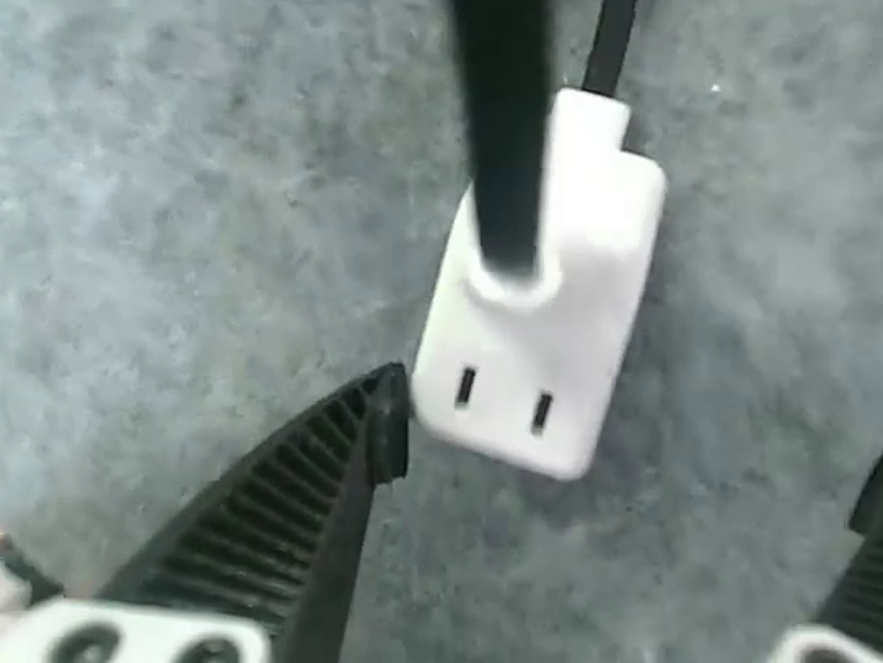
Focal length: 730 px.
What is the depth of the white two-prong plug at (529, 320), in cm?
11.1
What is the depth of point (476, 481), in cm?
13.4
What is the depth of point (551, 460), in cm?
11.1
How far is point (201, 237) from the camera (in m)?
0.138
